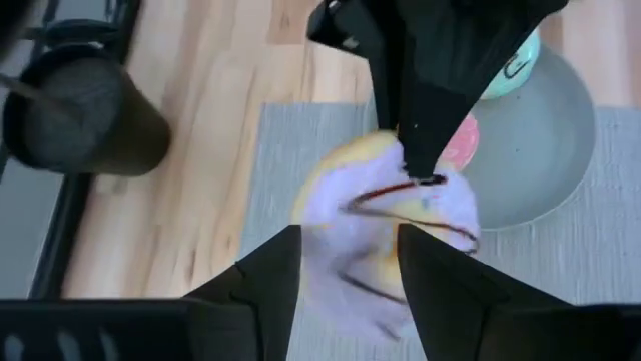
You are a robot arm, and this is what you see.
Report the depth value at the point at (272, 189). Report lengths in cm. around 33.1 centimetres
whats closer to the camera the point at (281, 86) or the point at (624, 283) the point at (624, 283)
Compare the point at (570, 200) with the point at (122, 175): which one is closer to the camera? the point at (570, 200)
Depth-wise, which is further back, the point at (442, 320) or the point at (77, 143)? the point at (77, 143)
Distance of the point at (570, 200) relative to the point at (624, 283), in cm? around 7.4 centimetres
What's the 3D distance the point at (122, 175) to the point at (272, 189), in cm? around 18.2 centimetres
